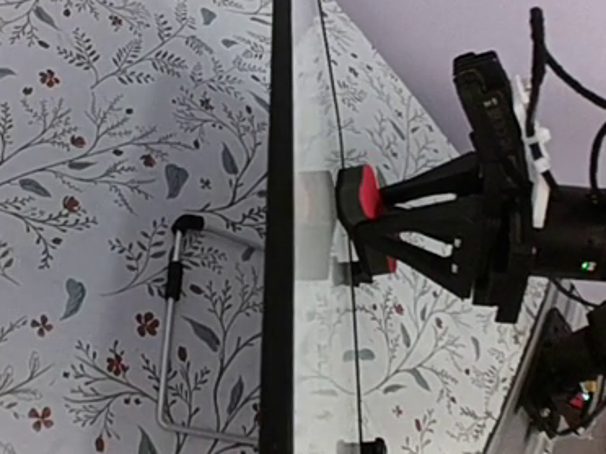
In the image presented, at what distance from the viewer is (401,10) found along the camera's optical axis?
2.476ft

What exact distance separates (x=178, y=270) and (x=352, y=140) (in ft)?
0.942

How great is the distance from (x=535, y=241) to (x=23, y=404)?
11.52 inches

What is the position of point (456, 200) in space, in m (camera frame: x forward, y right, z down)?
(0.304, 0.086, -0.014)

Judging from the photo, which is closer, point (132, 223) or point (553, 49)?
point (132, 223)

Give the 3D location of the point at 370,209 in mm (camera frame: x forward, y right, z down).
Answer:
(326, 40, -11)

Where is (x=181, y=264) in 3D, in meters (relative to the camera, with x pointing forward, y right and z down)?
(0.369, -0.082, 0.026)

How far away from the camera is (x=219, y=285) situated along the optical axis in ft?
1.262

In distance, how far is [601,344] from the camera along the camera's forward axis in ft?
1.825

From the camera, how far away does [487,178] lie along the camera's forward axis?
0.300 metres

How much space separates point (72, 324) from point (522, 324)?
520 mm

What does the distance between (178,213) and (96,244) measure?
72mm

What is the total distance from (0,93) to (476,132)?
12.27 inches

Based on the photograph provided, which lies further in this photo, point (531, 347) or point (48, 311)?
point (531, 347)

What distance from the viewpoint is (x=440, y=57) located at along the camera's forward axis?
751 mm

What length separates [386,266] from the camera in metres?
0.349

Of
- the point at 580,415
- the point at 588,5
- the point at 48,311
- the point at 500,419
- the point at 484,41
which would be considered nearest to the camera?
the point at 48,311

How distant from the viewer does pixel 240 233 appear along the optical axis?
0.422m

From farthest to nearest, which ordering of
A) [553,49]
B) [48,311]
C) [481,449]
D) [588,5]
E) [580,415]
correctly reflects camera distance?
[553,49]
[588,5]
[580,415]
[481,449]
[48,311]

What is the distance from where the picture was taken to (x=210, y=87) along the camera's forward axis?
1.596 ft

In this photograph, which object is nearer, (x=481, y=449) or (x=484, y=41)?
(x=481, y=449)

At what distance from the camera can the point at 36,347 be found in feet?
0.922

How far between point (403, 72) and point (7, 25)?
1.866ft
